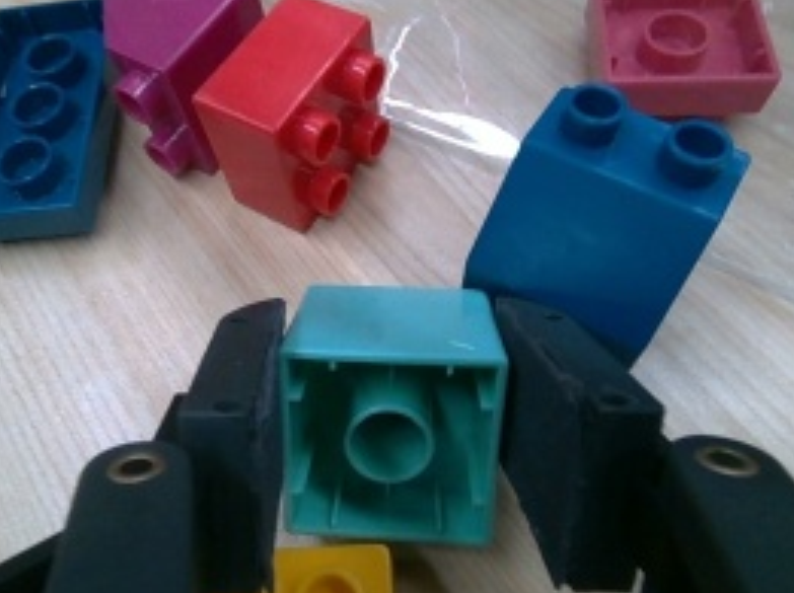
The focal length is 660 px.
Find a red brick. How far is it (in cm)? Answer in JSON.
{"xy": [293, 107], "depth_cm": 11.4}
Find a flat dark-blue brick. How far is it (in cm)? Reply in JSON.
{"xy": [25, 120], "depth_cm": 15.3}
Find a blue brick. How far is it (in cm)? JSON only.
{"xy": [600, 220], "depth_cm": 10.2}
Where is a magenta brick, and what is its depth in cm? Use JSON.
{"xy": [171, 13], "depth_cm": 12.9}
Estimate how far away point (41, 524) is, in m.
0.118
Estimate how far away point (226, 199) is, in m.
0.146
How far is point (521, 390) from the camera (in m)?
0.083
